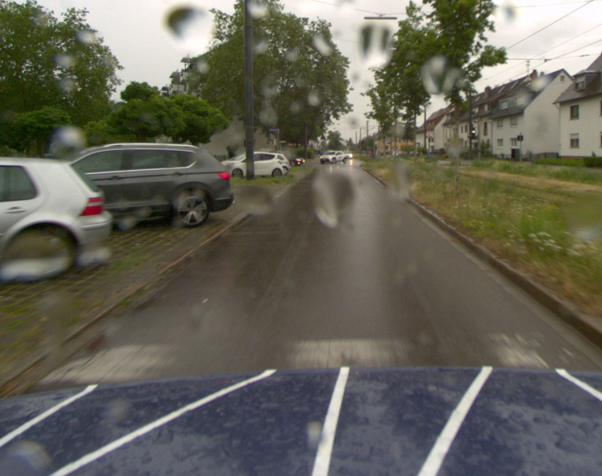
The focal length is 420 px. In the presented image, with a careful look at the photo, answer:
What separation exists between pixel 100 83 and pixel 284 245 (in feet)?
174

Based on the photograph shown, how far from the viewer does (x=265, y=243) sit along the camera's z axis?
7995 mm

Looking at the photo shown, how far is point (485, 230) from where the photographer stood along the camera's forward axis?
693 cm

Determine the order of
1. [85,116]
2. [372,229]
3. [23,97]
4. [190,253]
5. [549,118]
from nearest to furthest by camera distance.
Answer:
[190,253]
[372,229]
[549,118]
[85,116]
[23,97]

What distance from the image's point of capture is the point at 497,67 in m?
9.24

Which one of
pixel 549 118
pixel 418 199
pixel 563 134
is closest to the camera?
pixel 418 199

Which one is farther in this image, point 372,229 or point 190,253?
point 372,229

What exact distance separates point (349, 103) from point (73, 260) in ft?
159

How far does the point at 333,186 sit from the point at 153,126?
35.1ft

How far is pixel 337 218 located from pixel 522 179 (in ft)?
45.4

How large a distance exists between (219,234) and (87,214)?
3.37 metres

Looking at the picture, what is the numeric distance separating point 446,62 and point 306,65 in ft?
119

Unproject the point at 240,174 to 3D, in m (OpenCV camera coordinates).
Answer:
(-3.07, -3.40, 22.45)

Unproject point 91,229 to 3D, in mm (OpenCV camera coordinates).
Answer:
(-2570, -144, 5657)

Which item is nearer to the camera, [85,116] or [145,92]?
[145,92]

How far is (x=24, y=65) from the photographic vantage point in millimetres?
47030

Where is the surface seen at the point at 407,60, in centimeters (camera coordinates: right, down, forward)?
(272, -447, 990)

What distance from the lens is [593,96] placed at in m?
33.9

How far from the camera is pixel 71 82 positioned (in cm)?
5009

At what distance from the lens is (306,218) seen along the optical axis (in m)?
10.4

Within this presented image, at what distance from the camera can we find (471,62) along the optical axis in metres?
9.44

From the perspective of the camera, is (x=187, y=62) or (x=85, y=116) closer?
(x=85, y=116)

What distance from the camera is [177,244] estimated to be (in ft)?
26.0
